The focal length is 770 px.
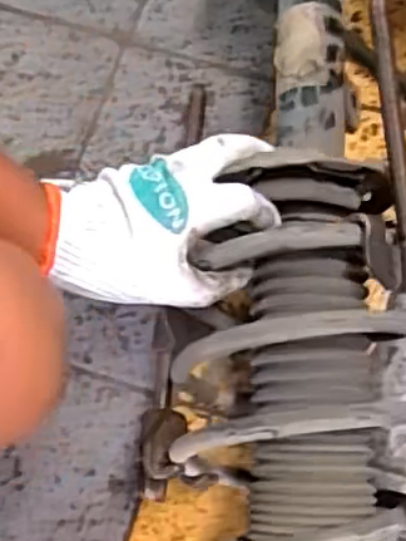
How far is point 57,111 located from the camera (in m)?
0.742

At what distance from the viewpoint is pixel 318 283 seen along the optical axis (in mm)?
523

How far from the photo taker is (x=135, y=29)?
0.753 meters

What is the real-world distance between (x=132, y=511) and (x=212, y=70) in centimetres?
40.1

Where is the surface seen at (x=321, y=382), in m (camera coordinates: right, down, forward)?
(0.079, 0.074, 0.505)

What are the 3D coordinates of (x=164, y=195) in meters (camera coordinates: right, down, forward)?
(-0.024, -0.049, 0.509)

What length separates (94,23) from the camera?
30.19 inches

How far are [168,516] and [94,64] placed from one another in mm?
420

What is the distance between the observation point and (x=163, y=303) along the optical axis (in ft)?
1.704

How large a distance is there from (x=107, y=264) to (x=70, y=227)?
32mm

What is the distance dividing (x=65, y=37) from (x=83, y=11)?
31 millimetres

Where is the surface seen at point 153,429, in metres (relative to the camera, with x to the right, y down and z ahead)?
(-0.034, 0.113, 0.553)

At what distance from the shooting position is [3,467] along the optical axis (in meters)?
0.659

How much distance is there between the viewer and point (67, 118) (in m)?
0.739

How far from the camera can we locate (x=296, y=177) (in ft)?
1.758

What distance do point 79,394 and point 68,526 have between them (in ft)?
0.349

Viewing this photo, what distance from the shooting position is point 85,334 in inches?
26.69
